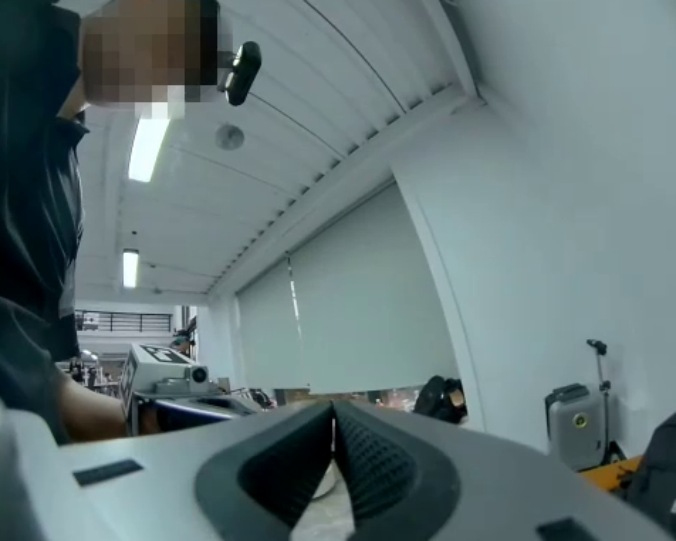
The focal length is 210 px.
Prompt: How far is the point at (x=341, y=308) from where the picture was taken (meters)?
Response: 2.175 m

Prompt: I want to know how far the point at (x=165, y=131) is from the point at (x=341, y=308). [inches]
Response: 81.0 in

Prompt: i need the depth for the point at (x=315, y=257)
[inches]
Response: 100.3 in

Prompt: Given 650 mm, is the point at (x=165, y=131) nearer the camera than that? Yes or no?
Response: No

